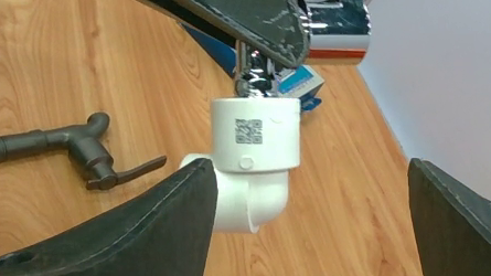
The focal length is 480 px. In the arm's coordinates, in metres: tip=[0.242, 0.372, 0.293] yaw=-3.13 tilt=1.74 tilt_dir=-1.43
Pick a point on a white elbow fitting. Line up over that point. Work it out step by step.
White elbow fitting: pixel (254, 155)
Going straight down, the gripper lands: below the picture
Error right in the picture ≈ -0.005 m
Error up in the picture ≈ 0.029 m
Picture right, in the arm's axes = (cos(yaw), sin(yaw)) = (cos(-3.13), sin(-3.13)) = (-1.000, -0.012)
Picture up, in the arm's axes = (-sin(yaw), cos(yaw)) = (0.012, -1.000)
Move = error right · picture right + error up · picture up = -0.005 · (-1.000, -0.012) + 0.029 · (0.012, -1.000) = (0.005, -0.029) m
Goal = tip + move = (0.242, 0.372) + (0.005, -0.029) = (0.247, 0.343) m
Distance to move = √(0.005² + (-0.029)²) = 0.029 m
Lined up already (within 0.02 m)? 0.029 ≥ 0.02, so no
